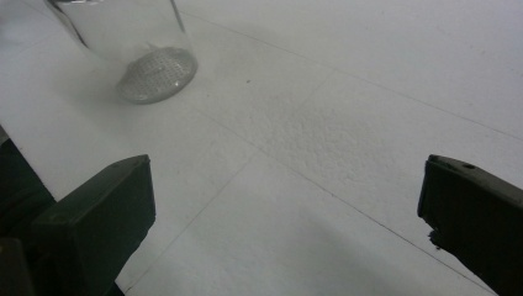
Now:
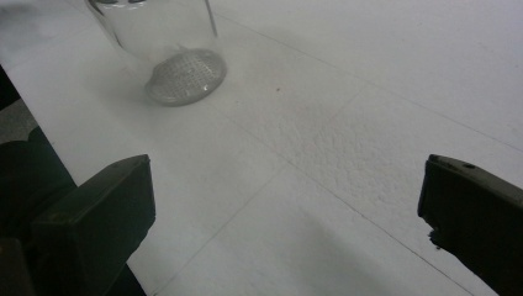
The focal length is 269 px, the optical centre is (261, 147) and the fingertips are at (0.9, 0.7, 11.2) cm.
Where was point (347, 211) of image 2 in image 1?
[317, 191]
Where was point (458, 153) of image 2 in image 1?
[421, 129]
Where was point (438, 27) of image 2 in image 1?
[399, 15]
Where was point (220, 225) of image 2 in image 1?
[193, 215]
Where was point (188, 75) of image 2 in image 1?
[158, 73]
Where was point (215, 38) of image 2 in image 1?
[184, 36]
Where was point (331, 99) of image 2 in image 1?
[299, 87]
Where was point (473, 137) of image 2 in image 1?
[434, 114]
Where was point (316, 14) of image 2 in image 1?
[283, 8]
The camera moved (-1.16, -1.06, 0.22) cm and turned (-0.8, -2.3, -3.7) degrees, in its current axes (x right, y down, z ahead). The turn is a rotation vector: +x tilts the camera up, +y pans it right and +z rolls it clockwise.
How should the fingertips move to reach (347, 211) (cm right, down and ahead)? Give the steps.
Match in image 1: (317, 191)
Lens distortion: small
With the camera's turn undone = (317, 191) rotated by (0.8, 2.3, 3.7) degrees = (325, 191)
Shift in x = 325 - 347 = -22 px
Pixels from centre = 325 - 261 = 64 px
Depth = (focal length * move right - pixels from centre * move ahead) / shift = (269 * (-1.16) - 64 * 0.22) / (-22) = (-312.04 - 14.08) / (-22) = -326.12 / (-22) = 14.8 cm
Right of the camera = (x - centre x) * depth / focal length = (347 - 261) * 14.8 / 269 = 4.7 cm
Down from the camera = (y - centre y) * depth / focal length = (211 - 147) * 14.8 / 269 = 3.5 cm
From the fingertips = (right, down, depth) - fingertips = (4.7, 3.5, 14.8) - (0.9, 0.7, 11.2) = (3.8, 2.8, 3.6) cm
Between the fingers? no
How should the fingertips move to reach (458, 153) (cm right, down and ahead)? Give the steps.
Match in image 1: (421, 129)
Lens distortion: small
With the camera's turn undone = (421, 129) rotated by (0.8, 2.3, 3.7) degrees = (437, 136)
Shift in x = 437 - 458 = -21 px
Pixels from centre = 437 - 261 = 176 px
Depth = (focal length * move right - pixels from centre * move ahead) / shift = (269 * (-1.16) - 176 * 0.22) / (-21) = (-312.04 - 38.72) / (-21) = -350.76 / (-21) = 16.7 cm
Right of the camera ≈ 12.4 cm
Down from the camera ≈ 0.4 cm
From the fingertips = (right, down, depth) - fingertips = (12.4, 0.4, 16.7) - (0.9, 0.7, 11.2) = (11.5, -0.3, 5.5) cm
Between the fingers? no
